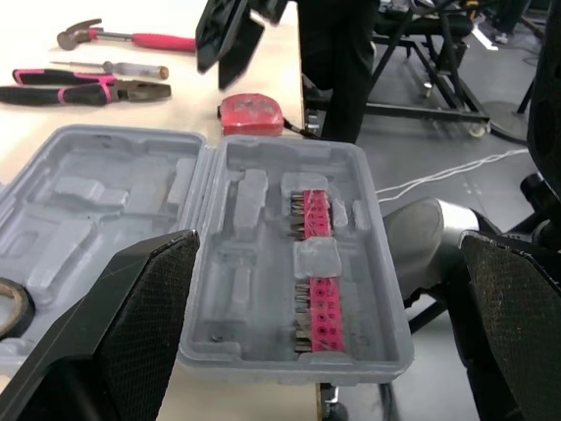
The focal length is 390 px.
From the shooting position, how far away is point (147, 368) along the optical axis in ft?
0.23

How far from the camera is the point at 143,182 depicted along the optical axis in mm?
292

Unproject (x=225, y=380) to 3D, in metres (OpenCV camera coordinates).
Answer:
(-0.025, 0.077, 0.176)

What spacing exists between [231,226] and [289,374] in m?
0.11

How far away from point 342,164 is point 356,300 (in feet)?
0.42

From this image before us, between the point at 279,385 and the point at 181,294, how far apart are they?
0.12m

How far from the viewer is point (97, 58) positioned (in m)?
0.45

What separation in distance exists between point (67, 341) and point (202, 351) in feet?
0.45

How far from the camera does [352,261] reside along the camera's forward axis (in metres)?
0.25

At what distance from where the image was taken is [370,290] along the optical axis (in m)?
0.23

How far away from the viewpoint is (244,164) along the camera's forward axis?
0.31m

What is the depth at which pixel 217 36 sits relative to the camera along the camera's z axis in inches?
13.01

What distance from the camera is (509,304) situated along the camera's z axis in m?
0.08

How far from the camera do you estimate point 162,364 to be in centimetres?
7.6

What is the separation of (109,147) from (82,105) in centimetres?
9.7

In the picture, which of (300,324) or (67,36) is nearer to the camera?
(300,324)

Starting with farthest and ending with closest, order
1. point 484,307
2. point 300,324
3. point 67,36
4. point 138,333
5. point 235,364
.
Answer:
point 67,36, point 300,324, point 235,364, point 484,307, point 138,333

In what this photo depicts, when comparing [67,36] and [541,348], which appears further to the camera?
[67,36]

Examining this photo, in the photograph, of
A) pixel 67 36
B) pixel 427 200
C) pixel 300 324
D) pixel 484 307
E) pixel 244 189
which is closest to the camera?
pixel 484 307

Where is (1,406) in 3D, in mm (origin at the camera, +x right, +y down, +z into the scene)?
(-37, 26, 53)

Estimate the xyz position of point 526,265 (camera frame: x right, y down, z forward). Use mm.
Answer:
(48, 11, 74)

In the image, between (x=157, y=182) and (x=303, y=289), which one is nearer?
(x=303, y=289)
